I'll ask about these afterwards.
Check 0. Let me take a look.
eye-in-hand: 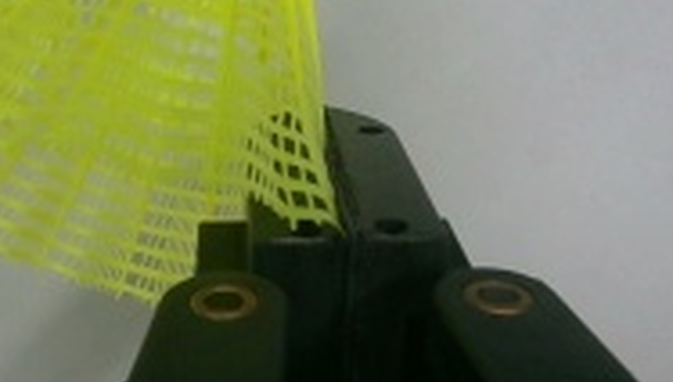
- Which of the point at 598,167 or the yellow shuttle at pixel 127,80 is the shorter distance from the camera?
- Pretty sure it's the yellow shuttle at pixel 127,80.
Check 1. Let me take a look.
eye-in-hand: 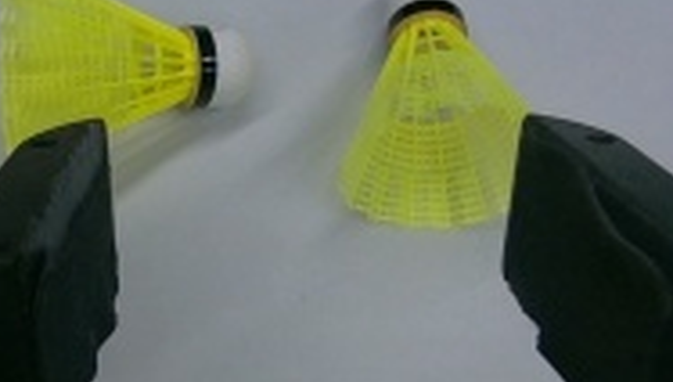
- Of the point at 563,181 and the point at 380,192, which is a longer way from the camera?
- It's the point at 380,192.
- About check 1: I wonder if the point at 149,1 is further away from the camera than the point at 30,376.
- Yes
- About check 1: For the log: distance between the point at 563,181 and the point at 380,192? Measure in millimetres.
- roughly 163 millimeters
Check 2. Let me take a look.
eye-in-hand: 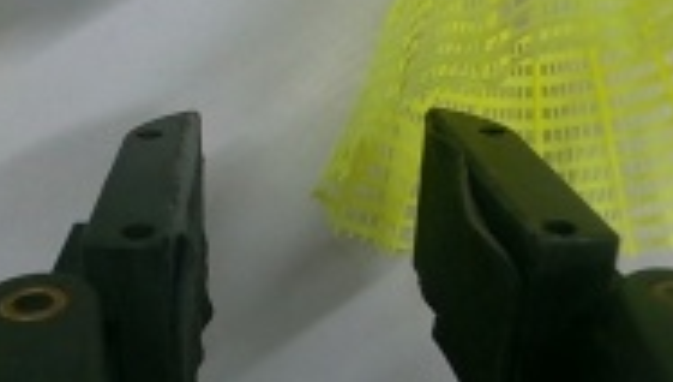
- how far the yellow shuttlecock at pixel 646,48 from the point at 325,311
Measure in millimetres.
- roughly 58 millimeters
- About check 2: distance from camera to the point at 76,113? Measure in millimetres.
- I'd say 111 millimeters.
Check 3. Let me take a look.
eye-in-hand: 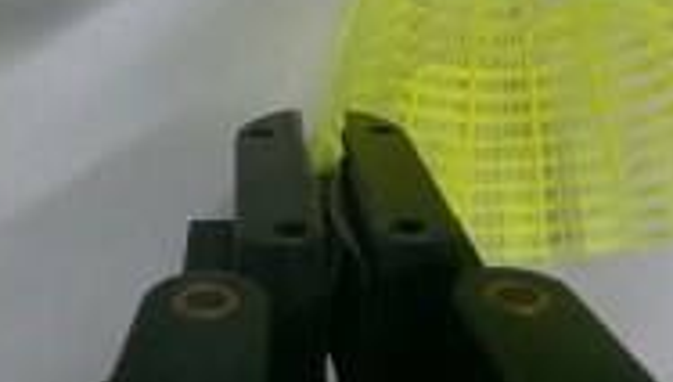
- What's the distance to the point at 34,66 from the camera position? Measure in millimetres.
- Approximately 106 millimeters.
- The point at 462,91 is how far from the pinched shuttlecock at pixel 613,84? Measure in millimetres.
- That's roughly 18 millimeters.
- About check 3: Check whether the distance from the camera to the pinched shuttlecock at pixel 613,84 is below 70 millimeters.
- No
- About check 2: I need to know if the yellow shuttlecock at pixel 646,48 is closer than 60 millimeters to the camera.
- No
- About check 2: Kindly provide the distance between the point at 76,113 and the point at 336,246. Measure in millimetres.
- Estimated: 43 millimeters.
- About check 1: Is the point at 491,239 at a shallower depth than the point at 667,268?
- No
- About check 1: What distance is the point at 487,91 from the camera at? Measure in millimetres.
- Estimated at 260 millimeters.
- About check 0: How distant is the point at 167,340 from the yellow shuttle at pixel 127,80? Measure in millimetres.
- I get 33 millimeters.
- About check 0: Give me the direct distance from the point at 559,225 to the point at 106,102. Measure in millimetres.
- About 109 millimeters, straight-line.
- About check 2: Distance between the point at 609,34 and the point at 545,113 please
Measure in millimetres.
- Best guess: 13 millimeters.
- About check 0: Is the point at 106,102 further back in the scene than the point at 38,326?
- No
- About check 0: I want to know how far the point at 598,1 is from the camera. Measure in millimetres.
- 180 millimeters, roughly.
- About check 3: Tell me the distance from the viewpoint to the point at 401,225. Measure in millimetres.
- The depth is 81 millimeters.
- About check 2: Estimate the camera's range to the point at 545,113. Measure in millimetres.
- The depth is 109 millimeters.
